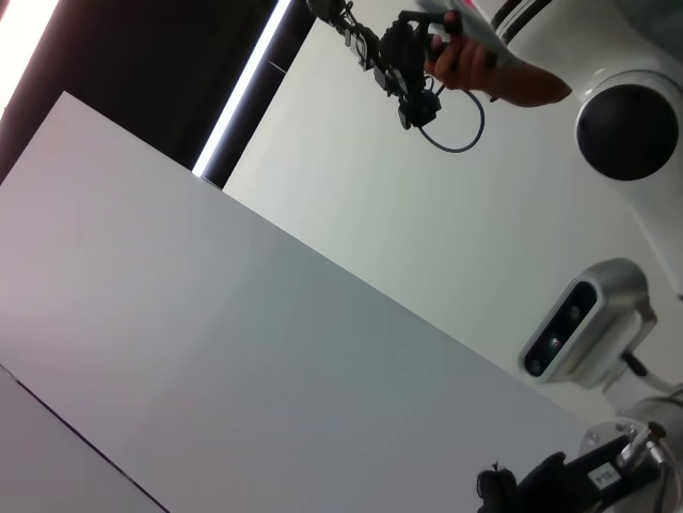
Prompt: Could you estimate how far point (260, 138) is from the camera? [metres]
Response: It's roughly 3.281 metres from the lens.

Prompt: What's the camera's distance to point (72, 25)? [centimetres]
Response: I'd estimate 313.7 centimetres.

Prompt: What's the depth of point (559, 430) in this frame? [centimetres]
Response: Around 78.0 centimetres.

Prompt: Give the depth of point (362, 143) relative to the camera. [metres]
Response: Depth: 2.622 metres.

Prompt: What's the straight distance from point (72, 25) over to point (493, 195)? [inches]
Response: Roughly 86.9 inches in a straight line.

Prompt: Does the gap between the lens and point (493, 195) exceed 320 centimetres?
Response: No

